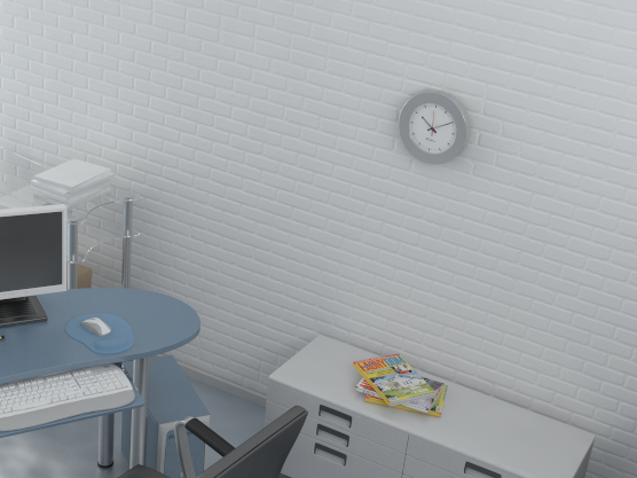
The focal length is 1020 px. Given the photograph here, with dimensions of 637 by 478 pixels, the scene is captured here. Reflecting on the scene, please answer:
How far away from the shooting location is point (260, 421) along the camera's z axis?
4.58 metres

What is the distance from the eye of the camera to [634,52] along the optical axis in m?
3.37

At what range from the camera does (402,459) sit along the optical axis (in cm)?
383

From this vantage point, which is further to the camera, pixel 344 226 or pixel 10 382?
pixel 344 226

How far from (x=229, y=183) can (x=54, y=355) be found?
3.95ft

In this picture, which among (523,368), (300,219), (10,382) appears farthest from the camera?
(300,219)

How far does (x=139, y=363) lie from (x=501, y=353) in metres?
1.40

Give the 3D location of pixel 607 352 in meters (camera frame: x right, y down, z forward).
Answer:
(1.10, 0.43, 3.78)

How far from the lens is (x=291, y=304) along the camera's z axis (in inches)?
175

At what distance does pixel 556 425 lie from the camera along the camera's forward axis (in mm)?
3885

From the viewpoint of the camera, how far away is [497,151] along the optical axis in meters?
3.74

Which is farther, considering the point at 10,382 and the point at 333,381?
the point at 333,381

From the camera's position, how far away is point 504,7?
3.55 metres

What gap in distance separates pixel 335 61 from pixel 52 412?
65.5 inches

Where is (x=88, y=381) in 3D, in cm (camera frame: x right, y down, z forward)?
(-76, 47, 347)

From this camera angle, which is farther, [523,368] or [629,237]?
[523,368]

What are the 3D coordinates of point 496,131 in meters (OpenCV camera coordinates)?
(0.66, -0.40, 3.72)

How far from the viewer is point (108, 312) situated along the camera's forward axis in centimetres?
381

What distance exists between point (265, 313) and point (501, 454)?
4.35 feet

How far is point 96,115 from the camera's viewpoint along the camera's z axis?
465cm

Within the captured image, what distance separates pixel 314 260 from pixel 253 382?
0.74 metres

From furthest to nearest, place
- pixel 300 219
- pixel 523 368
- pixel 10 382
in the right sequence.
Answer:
pixel 300 219
pixel 523 368
pixel 10 382

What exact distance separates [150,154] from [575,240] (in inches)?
76.2
